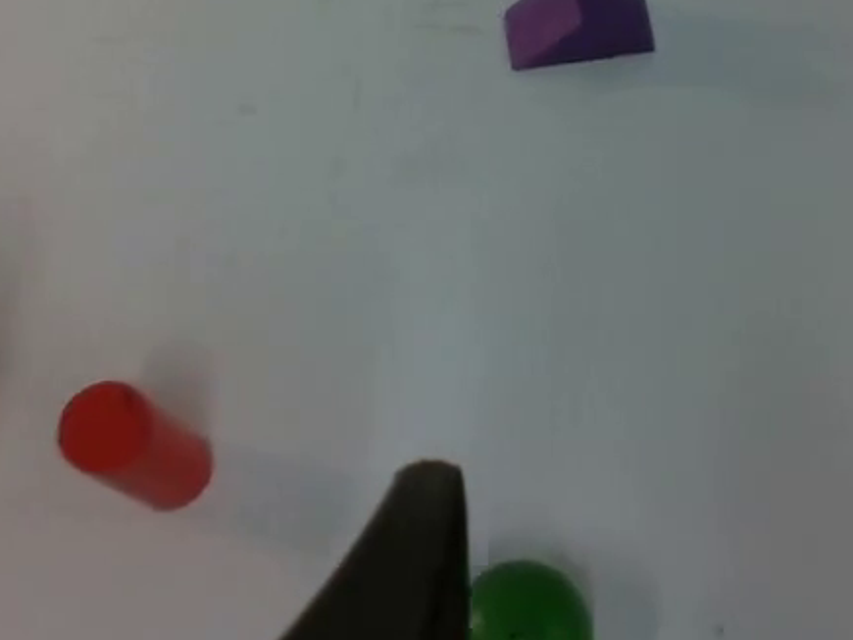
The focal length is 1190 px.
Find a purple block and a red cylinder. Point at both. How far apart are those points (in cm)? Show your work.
Purple block: at (583, 16), depth ≈ 45.7 cm
Red cylinder: at (116, 434), depth ≈ 36.7 cm
Gap in the image plane ≈ 20.6 cm
Depth gap = 45.7 − 36.7 = 9.0 cm
Distance = √(gap in the image plane² + depth gap²) = √(20.6² + 9.0²) = 22.5 cm
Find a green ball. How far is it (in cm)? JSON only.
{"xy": [530, 615], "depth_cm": 35.4}
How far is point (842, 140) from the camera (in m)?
0.457
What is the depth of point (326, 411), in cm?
42.9
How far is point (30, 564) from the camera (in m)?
0.414
